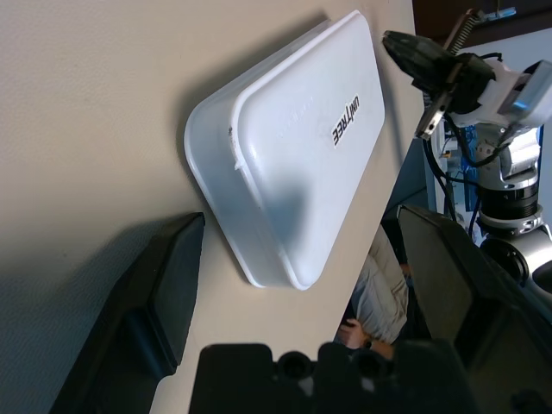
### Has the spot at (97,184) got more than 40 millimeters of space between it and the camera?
Yes.

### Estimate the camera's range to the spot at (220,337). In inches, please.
5.8 inches or so.

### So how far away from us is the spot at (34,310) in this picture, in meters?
About 0.086 meters.

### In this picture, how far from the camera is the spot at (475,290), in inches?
Approximately 3.0 inches.

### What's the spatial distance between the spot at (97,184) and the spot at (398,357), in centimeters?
Looks like 9.2 centimeters.

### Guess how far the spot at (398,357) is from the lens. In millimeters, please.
It's roughly 62 millimeters from the lens.

